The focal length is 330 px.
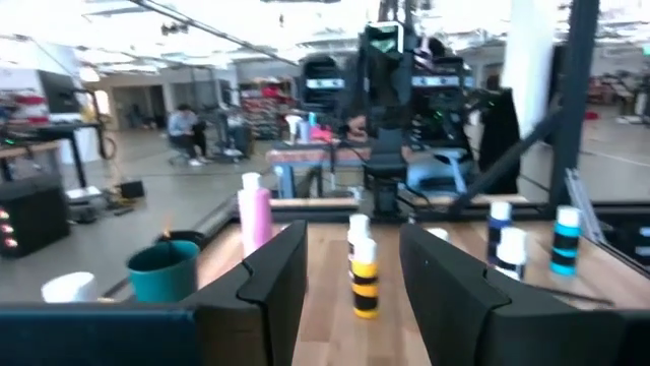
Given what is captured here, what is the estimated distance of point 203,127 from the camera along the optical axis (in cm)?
543.2

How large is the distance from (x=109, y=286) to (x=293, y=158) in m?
1.604

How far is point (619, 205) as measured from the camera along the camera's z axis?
2.304 ft

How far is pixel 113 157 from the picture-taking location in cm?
512.6

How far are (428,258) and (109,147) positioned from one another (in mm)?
5957

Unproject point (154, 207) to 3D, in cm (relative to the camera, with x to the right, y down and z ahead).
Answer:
(-205.4, 26.4, 390.4)

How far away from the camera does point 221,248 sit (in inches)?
25.63

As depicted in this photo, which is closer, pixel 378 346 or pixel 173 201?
pixel 378 346

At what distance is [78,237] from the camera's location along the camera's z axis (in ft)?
10.223

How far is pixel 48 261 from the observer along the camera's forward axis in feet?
8.653

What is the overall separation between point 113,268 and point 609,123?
20.821 ft

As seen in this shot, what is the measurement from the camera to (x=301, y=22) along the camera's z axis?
15.550ft

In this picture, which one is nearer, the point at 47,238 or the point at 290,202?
the point at 290,202

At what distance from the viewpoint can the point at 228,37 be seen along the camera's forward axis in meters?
4.840

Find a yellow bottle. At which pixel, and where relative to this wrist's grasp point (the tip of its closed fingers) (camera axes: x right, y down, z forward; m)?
[363,277], offset (0.035, 0.094, 0.299)

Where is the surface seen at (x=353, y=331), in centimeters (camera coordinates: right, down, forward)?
(3.3, 17.8, 40.0)

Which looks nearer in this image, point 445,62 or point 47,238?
point 445,62

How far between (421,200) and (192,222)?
303.6 cm
